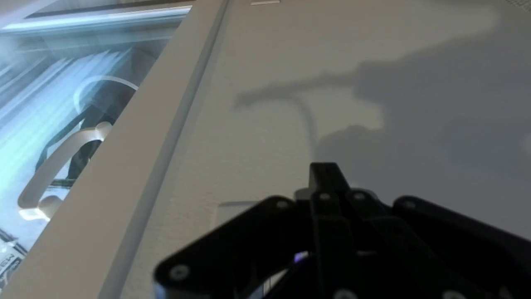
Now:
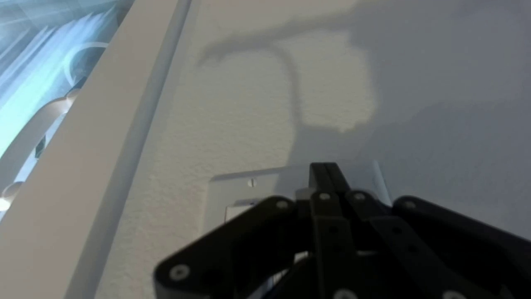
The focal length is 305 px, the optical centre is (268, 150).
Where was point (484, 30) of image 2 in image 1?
[436, 109]
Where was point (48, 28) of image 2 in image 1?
[66, 59]
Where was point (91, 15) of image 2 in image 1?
[108, 52]
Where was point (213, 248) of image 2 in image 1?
on the gripper
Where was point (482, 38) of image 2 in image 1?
[434, 116]
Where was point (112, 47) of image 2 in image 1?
[142, 91]
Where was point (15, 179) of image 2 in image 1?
[45, 194]
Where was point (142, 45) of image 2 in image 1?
[167, 93]
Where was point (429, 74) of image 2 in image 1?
[392, 139]
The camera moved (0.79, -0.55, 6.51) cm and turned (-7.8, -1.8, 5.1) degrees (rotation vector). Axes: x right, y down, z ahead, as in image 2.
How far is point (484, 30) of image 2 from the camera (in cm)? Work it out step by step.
In image 1: (436, 109)
Lens distortion: small
Corrected for the turn = (436, 109) rotated by (7.8, 1.8, -5.1) degrees = (448, 48)
Disparity in x = 448 - 484 = -36 px
Pixels from centre = 448 - 268 = 180 px
Depth = (focal length * move right - pixels from centre * move ahead) / disparity = (305 * 0.79 - 180 * 6.51) / (-36) = (240.95 - 1171.8) / (-36) = -930.85 / (-36) = 25.9 cm
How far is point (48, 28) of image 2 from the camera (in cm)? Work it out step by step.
In image 1: (66, 59)
Lens distortion: small
Corrected for the turn = (66, 59) rotated by (7.8, 1.8, -5.1) degrees = (61, 33)
Disparity in x = 61 - 48 = 13 px
Pixels from centre = 61 - 268 = -207 px
Depth = (focal length * move right - pixels from centre * move ahead) / disparity = (305 * 0.79 - (-207) * 6.51) / 13 = (240.95 - (-1347.57)) / 13 = 1588.52 / 13 = 122.2 cm
